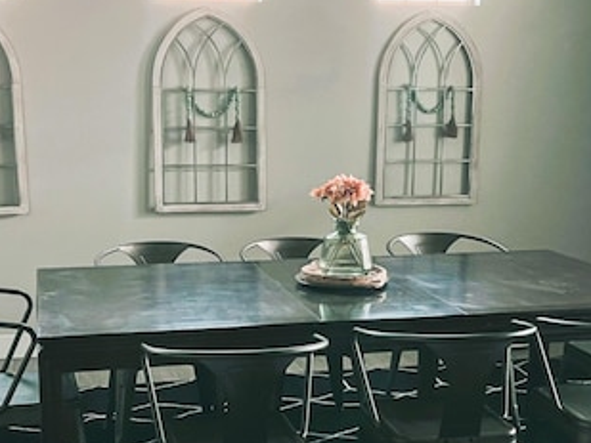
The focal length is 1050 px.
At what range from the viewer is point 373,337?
3.07 meters

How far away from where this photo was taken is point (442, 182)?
5977mm

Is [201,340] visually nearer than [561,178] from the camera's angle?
Yes

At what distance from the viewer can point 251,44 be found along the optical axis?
18.4 ft

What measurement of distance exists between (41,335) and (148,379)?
0.34 m

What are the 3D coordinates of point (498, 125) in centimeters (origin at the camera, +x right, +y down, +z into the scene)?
(117, -56, 598)

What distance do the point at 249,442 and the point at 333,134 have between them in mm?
3180

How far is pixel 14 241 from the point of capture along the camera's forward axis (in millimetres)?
5574

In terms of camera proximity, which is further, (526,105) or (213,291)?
(526,105)

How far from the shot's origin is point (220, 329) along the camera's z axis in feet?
10.3

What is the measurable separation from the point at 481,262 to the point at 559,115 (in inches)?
82.8

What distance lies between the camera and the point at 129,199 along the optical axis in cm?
565

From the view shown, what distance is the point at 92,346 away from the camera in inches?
120

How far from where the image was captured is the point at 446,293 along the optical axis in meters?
3.66

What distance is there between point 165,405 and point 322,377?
824 mm

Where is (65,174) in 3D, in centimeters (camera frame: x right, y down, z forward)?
(-119, -24, 557)

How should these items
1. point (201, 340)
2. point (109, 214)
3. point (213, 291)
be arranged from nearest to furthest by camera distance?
point (201, 340) → point (213, 291) → point (109, 214)

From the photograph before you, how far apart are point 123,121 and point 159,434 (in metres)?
2.86

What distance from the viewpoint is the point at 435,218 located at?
6001 mm

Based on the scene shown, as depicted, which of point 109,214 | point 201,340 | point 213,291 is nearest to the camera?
point 201,340

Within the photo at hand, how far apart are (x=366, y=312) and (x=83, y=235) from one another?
2.67m

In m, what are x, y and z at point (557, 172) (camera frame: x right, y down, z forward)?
(1.55, -0.29, 6.11)

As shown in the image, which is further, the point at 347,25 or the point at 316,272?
the point at 347,25
